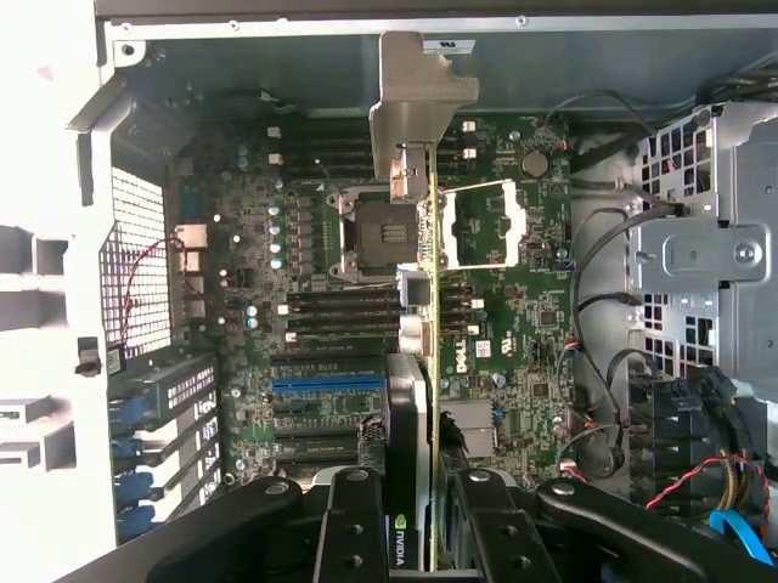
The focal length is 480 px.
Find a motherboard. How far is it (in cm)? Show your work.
Position in the image: (314, 245)
Opposite edges: (207, 301), (568, 301)
Apparent size = 568 - 207 = 361 px
Real size ≈ 28.5 cm
Depth = focal length * real size / apparent size = 480 * 28.5 / 361 = 37.9 cm
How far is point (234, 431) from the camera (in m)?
0.381
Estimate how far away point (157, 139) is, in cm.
28.8
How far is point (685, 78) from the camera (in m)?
0.318
